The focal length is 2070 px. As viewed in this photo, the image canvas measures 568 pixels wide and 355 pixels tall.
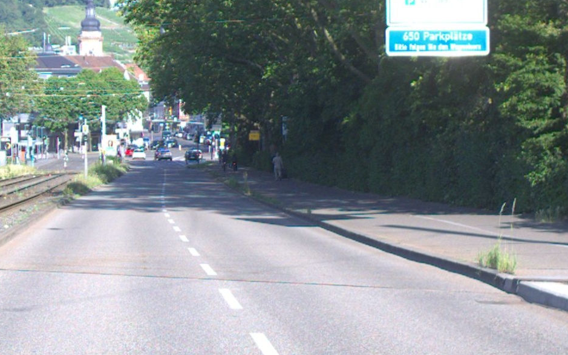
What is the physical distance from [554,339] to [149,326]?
3687 mm

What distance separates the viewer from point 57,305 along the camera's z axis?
71.0 ft

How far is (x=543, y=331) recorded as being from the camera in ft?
62.9

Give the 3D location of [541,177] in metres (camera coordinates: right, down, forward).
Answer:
(5.55, 0.00, 45.07)

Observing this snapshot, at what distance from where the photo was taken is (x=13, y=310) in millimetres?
20994

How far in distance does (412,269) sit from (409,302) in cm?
672

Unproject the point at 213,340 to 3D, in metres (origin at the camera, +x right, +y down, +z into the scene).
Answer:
(-0.60, 1.39, 17.72)

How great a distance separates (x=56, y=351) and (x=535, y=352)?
3.91 metres

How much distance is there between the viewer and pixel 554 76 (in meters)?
42.3

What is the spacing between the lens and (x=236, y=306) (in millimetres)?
21659

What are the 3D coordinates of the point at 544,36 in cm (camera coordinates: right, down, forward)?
(525, -283, 4223)

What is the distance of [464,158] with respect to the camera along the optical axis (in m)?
57.5

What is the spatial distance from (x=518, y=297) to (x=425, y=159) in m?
42.0

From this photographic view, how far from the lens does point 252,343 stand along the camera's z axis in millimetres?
17477

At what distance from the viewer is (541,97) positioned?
42.4 meters

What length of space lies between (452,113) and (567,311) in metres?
39.3

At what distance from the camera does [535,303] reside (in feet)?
74.1
